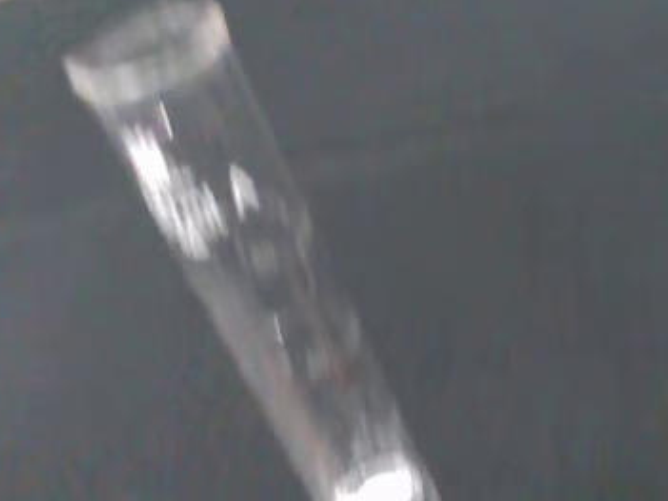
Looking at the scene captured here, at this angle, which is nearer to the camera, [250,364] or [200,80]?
[200,80]

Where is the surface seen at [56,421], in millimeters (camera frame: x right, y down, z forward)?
(-108, 67, 461)

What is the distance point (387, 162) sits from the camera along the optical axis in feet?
1.745

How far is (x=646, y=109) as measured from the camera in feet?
1.624

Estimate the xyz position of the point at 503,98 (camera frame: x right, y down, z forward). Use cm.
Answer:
(7.9, -7.1, 54.3)

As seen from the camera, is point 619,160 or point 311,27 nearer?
point 619,160

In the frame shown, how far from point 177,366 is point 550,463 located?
0.169 metres

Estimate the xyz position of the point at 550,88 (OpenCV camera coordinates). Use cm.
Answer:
(10.0, -7.5, 53.4)

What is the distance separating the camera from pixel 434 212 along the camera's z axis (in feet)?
1.595

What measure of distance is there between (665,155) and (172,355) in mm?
214

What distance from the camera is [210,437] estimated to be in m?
0.420

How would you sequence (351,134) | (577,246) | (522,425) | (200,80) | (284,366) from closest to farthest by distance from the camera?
(200,80), (284,366), (522,425), (577,246), (351,134)

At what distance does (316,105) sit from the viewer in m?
0.602

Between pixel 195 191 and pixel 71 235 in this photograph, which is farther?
pixel 71 235

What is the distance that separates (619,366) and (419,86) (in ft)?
0.792

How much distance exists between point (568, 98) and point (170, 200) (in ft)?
1.151

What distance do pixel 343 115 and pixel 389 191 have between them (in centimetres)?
8.5

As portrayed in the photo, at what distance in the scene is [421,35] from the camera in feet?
2.054

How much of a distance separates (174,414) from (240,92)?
256 millimetres

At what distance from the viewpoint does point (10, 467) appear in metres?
0.447

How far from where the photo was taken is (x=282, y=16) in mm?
712

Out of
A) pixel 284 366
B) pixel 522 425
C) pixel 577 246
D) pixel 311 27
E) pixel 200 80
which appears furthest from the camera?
pixel 311 27

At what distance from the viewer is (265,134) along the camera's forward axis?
20.9 centimetres
